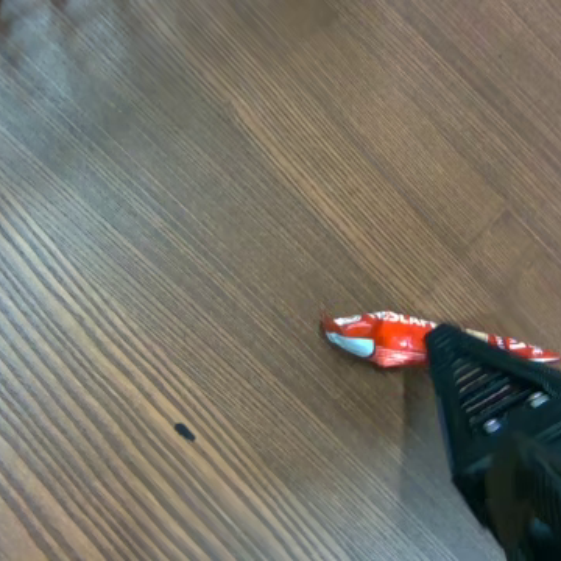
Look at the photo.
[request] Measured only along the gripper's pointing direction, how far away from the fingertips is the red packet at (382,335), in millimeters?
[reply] About 163 millimeters, forward only.
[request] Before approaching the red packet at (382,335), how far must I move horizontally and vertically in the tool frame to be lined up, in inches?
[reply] It's 3.1 inches right and 2.9 inches down in the gripper's frame.
